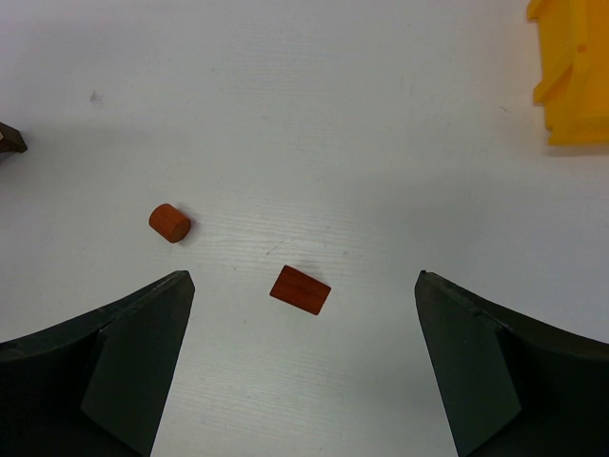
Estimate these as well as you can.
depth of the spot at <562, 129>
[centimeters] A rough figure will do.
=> 31 centimeters
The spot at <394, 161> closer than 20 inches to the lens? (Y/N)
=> Y
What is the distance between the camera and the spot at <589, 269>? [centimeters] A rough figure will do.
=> 32 centimeters
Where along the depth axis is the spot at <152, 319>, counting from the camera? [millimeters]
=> 112 millimeters
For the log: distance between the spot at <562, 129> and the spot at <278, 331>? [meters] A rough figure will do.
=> 0.30 meters
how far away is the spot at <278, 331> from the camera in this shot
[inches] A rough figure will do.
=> 14 inches
